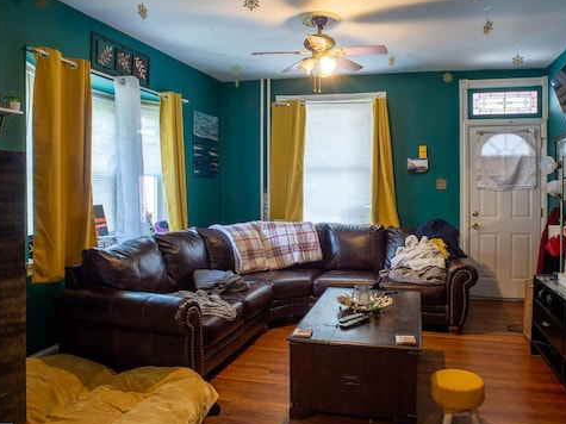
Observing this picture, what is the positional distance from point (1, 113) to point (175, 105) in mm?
1762

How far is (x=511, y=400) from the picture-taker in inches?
102

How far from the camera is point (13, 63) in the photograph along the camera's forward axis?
2887 mm

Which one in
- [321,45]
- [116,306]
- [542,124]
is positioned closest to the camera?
[116,306]

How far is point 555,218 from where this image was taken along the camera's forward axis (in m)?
4.08

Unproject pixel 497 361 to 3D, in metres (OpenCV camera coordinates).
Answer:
(1.59, 1.11, 3.16)

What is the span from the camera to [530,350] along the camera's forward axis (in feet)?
10.8

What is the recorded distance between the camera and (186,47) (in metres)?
4.15

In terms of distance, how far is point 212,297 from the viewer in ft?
10.6

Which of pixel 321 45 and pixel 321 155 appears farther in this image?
pixel 321 155

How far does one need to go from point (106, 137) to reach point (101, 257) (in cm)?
129

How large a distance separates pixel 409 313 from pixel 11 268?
2.17m

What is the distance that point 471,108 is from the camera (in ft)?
15.8

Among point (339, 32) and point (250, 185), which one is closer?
point (339, 32)

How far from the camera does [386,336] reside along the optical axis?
2383 millimetres

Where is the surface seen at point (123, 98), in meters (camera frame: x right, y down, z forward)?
(-1.30, -0.94, 3.64)

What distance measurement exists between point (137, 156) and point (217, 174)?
185 centimetres

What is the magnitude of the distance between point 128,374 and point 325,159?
3345 millimetres

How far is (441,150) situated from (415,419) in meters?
3.40

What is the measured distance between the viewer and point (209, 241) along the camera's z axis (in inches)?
162

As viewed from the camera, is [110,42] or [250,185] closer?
[110,42]

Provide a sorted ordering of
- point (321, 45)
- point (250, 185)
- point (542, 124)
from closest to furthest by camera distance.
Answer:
point (321, 45) → point (542, 124) → point (250, 185)

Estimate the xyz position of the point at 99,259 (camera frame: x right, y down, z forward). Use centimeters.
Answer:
(-122, 31, 301)
